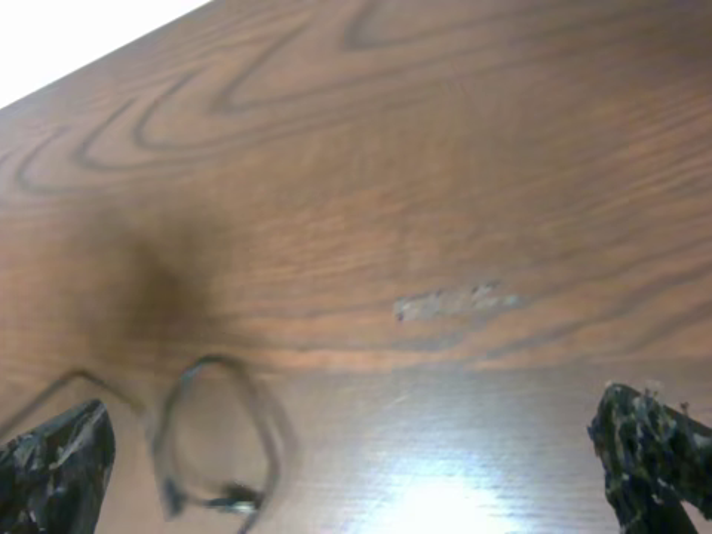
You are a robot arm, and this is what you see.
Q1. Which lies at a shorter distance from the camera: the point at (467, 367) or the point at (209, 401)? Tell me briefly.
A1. The point at (467, 367), it seems.

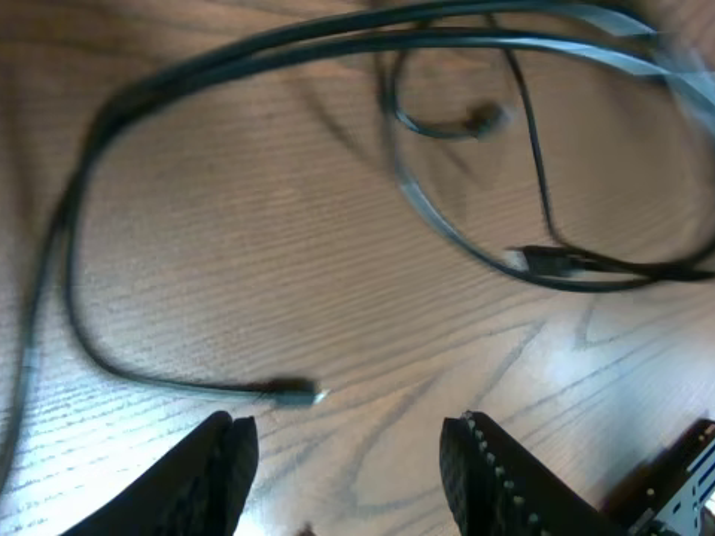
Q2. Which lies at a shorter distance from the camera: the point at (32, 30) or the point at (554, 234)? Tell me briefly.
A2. The point at (32, 30), it seems.

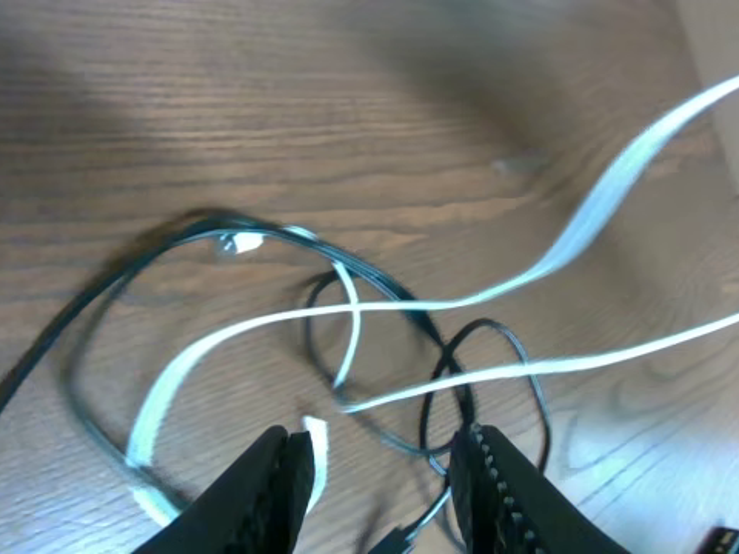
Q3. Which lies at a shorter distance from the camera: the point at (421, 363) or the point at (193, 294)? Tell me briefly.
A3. The point at (193, 294), it seems.

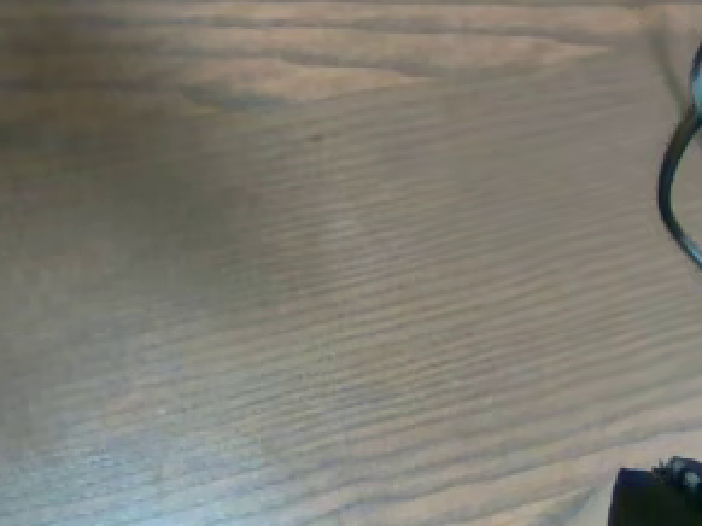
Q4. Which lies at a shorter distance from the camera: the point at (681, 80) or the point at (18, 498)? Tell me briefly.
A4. The point at (18, 498), it seems.

